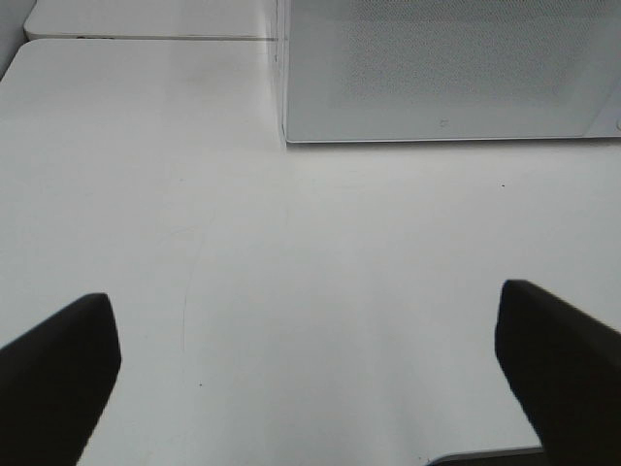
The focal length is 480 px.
For the fingers to line up with the microwave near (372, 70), the hand should shift 6.7 cm right.
